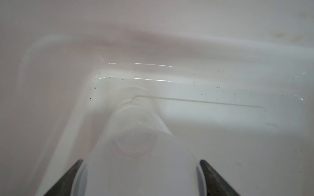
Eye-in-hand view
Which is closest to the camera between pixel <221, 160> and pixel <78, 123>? Pixel <78, 123>.
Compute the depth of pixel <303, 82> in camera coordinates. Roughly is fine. 209 millimetres.
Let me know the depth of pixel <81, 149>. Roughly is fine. 173 millimetres.
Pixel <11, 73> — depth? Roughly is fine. 152 millimetres.
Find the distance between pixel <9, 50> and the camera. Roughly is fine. 149 millimetres.
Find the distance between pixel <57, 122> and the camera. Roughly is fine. 165 millimetres.
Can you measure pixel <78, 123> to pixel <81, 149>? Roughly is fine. 30 millimetres.
